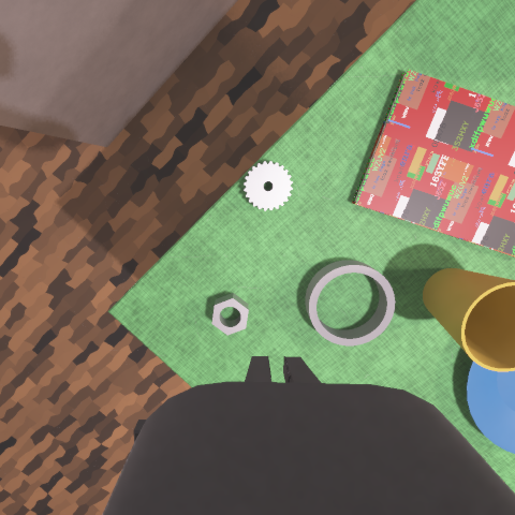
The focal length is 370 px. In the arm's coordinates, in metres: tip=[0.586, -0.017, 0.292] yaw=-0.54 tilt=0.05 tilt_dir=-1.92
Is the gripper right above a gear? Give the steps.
Gear: pixel (277, 186)
Spot straight below the gripper: (255, 249)
Gap right in the image ≈ 0.022 m
Gap up in the image ≈ 0.070 m
Image right, in the arm's axes = (cos(yaw), sin(yaw)) = (cos(-0.54), sin(-0.54)) = (0.858, -0.514)
Image up, in the arm's axes = (-sin(yaw), cos(yaw)) = (0.514, 0.858)
Move = gap right × image right + gap up × image up = 0.022 × (0.858, -0.514) + 0.070 × (0.514, 0.858) = (0.055, 0.049) m
New position = tip + move = (0.586, -0.017) + (0.055, 0.049) = (0.641, 0.032) m
Distance to move = √(0.055² + 0.049²) = 0.074 m
Lined up (within 0.02 m)? 0.074 ≥ 0.02, so no
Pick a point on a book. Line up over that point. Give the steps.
Book: pixel (468, 166)
Spot straight below the gripper: (255, 249)
Gap right in the image ≈ 0.215 m
Gap up in the image ≈ 0.090 m
Image right, in the arm's axes = (cos(yaw), sin(yaw)) = (cos(-0.54), sin(-0.54)) = (0.858, -0.514)
Image up, in the arm's axes = (-sin(yaw), cos(yaw)) = (0.514, 0.858)
Move = gap right × image right + gap up × image up = 0.215 × (0.858, -0.514) + 0.090 × (0.514, 0.858) = (0.231, -0.033) m
New position = tip + move = (0.586, -0.017) + (0.231, -0.033) = (0.817, -0.050) m
Distance to move = √(0.231² + (-0.033)²) = 0.233 m
Lined up before the move (within 0.02 m)? 0.233 ≥ 0.02, so no
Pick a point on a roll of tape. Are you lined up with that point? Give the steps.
Roll of tape: pixel (368, 326)
Spot straight below the gripper: (255, 249)
Gap right in the image ≈ 0.130 m
Gap up in the image ≈ -0.086 m
Image right, in the arm's axes = (cos(yaw), sin(yaw)) = (cos(-0.54), sin(-0.54)) = (0.858, -0.514)
Image up, in the arm's axes = (-sin(yaw), cos(yaw)) = (0.514, 0.858)
Move = gap right × image right + gap up × image up = 0.130 × (0.858, -0.514) + (-0.086) × (0.514, 0.858) = (0.067, -0.141) m
New position = tip + move = (0.586, -0.017) + (0.067, -0.141) = (0.653, -0.158) m
Distance to move = √(0.067² + (-0.141)²) = 0.156 m
Lined up (within 0.02 m)? 0.156 ≥ 0.02, so no
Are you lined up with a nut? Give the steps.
Nut: pixel (229, 323)
Spot straight below the gripper: (255, 249)
Gap right in the image ≈ -0.028 m
Gap up in the image ≈ -0.086 m
Image right, in the arm's axes = (cos(yaw), sin(yaw)) = (cos(-0.54), sin(-0.54)) = (0.858, -0.514)
Image up, in the arm's axes = (-sin(yaw), cos(yaw)) = (0.514, 0.858)
Move = gap right × image right + gap up × image up = -0.028 × (0.858, -0.514) + (-0.086) × (0.514, 0.858) = (-0.068, -0.059) m
New position = tip + move = (0.586, -0.017) + (-0.068, -0.059) = (0.518, -0.076) m
Distance to move = √((-0.068)² + (-0.059)²) = 0.090 m
Lined up (within 0.02 m)? 0.090 ≥ 0.02, so no
